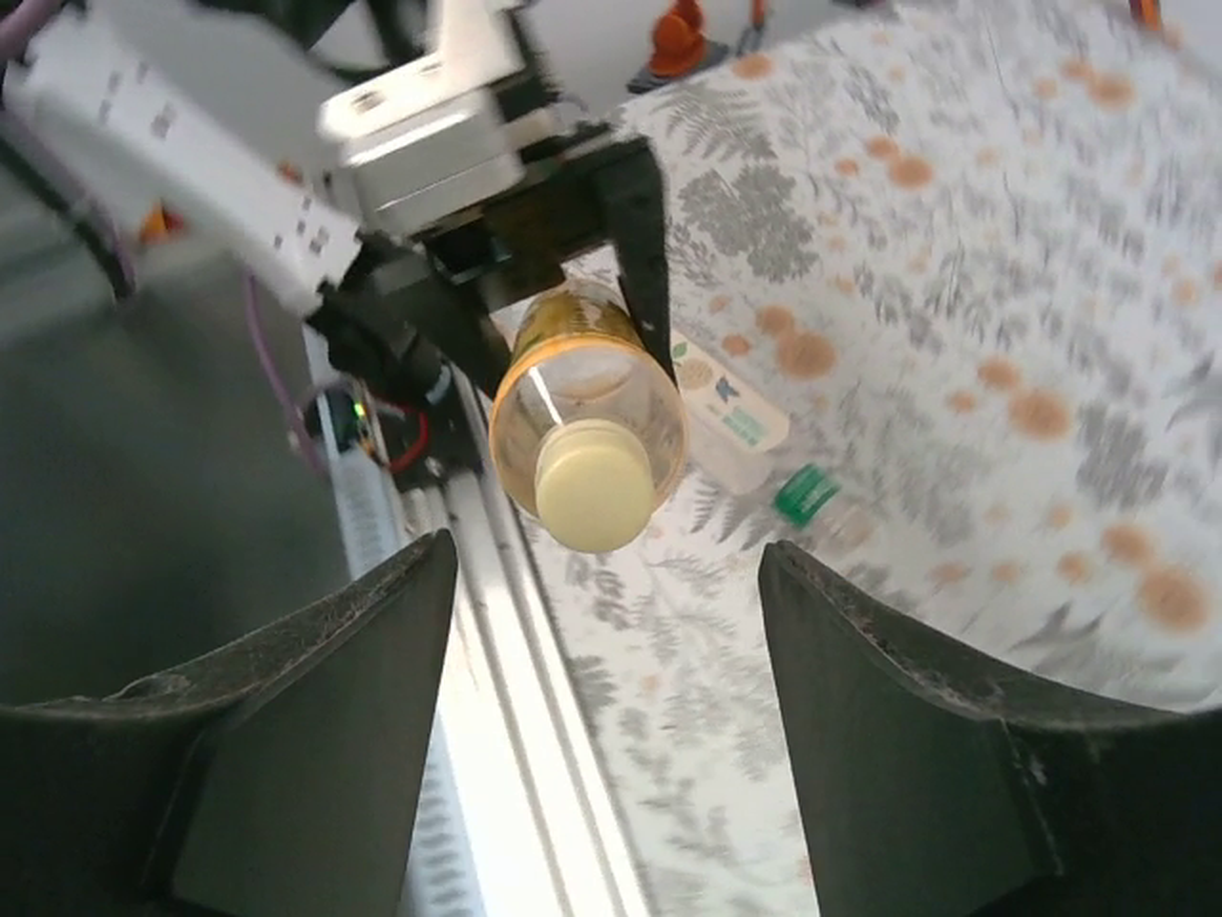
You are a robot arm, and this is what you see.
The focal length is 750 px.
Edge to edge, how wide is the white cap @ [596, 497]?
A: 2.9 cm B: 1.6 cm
A

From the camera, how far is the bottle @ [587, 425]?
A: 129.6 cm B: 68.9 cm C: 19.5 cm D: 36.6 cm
C

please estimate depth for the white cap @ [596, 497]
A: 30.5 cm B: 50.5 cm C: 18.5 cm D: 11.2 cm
C

